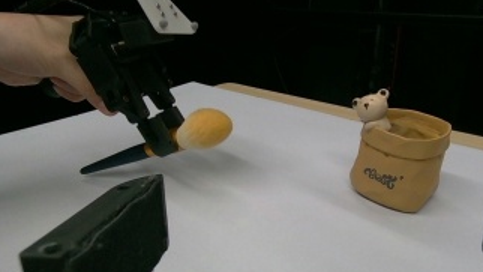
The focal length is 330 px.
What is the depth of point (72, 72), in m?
0.288
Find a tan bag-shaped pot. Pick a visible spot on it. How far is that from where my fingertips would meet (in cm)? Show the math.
Where the fingertips would meet: at (317, 179), depth ≈ 11.2 cm
Tan bag-shaped pot: at (395, 173), depth ≈ 28.8 cm
Forward = object depth - fingertip depth = 28.8 - 11.2 = 17.6 cm
Right of the fingertips ≈ 8.2 cm
Down from the fingertips ≈ 0.5 cm
Total distance = √(forward² + right² + down²) = √(17.6² + 8.2² + 0.5²) = 19.4 cm
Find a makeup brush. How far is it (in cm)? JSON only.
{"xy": [203, 132], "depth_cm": 31.9}
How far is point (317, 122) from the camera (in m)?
0.504
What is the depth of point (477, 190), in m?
0.332
